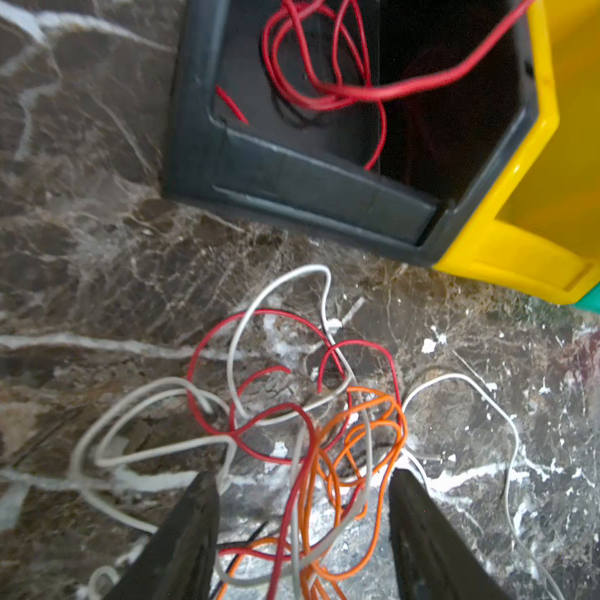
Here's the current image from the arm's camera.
- is the yellow bin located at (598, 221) on the gripper's right side
(yes/no)
- yes
- to reach the marble do the jaws go right? (yes/no)
- no
- Estimate the camera's range to the marble. [millimeters] A rough figure will do.
- 108 mm
- What is the projected distance from the fingertips to the yellow bin along the approach direction in millimeters? A rough figure will do.
- 131 mm
